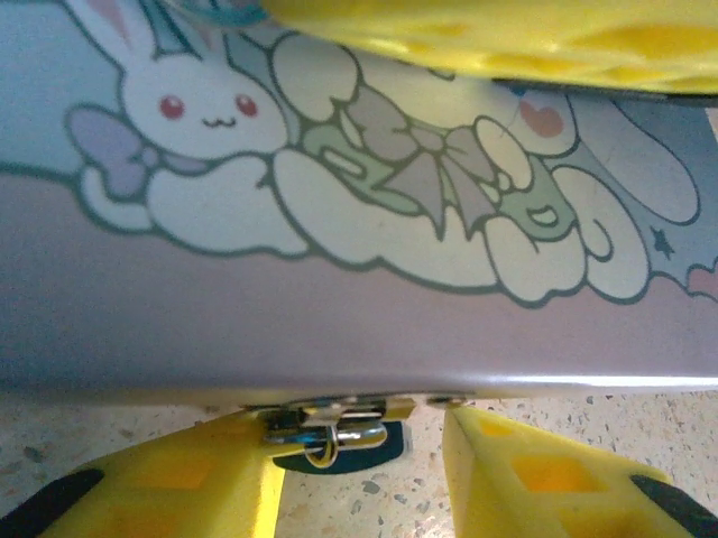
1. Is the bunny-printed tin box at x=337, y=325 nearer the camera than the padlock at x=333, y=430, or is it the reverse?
bunny-printed tin box
